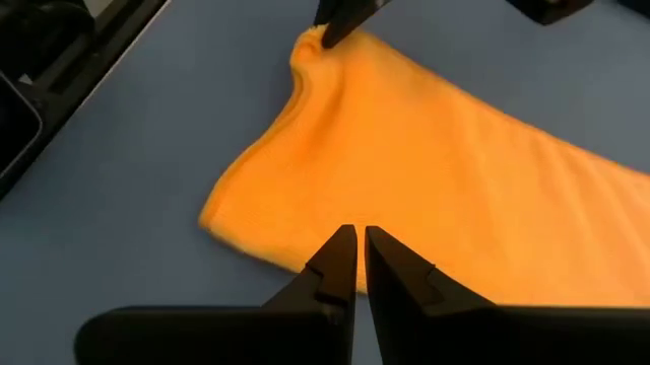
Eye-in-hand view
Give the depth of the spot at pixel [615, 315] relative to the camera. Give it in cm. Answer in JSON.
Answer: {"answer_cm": 3.5}
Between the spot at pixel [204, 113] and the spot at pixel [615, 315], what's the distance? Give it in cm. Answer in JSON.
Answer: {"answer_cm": 17.5}
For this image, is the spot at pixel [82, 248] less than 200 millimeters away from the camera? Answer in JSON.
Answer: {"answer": true}
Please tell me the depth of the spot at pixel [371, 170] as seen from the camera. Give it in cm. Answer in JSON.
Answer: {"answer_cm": 19.0}
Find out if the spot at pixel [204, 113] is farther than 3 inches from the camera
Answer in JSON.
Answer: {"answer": true}
